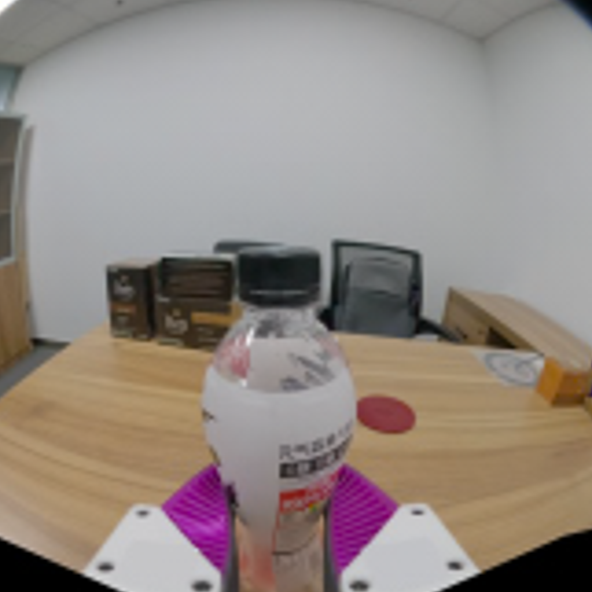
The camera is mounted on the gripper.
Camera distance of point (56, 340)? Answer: approx. 1.93 metres
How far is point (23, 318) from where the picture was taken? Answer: approx. 1.74 metres
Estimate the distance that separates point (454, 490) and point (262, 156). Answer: approx. 1.72 metres
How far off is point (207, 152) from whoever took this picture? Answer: approx. 1.64 metres
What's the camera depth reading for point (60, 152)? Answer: approx. 1.59 metres
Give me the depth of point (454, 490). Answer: approx. 0.27 metres
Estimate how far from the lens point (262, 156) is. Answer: approx. 1.65 metres
